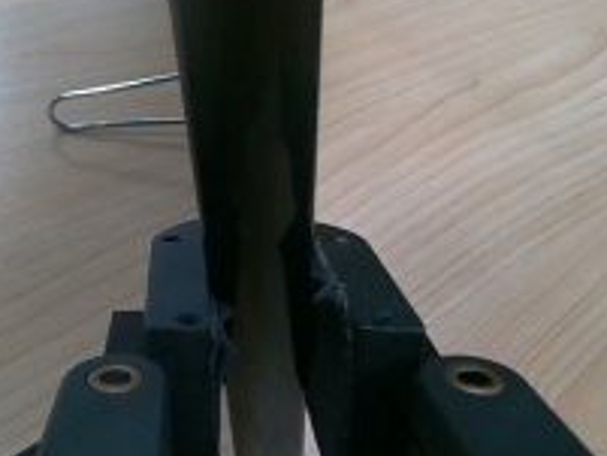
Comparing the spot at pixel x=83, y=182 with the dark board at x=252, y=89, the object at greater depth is the spot at pixel x=83, y=182.
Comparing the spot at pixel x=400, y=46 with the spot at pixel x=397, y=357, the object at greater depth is the spot at pixel x=400, y=46.
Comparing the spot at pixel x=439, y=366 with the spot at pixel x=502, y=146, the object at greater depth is the spot at pixel x=502, y=146.
